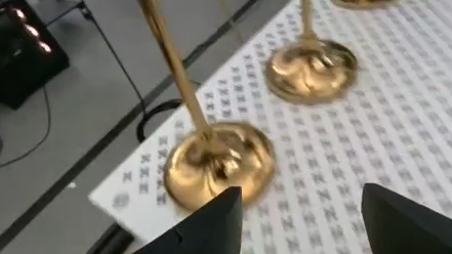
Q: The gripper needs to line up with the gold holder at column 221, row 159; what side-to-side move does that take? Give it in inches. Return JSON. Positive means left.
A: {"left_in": 1.4}
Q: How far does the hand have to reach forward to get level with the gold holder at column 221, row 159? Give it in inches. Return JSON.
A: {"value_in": 2.7}
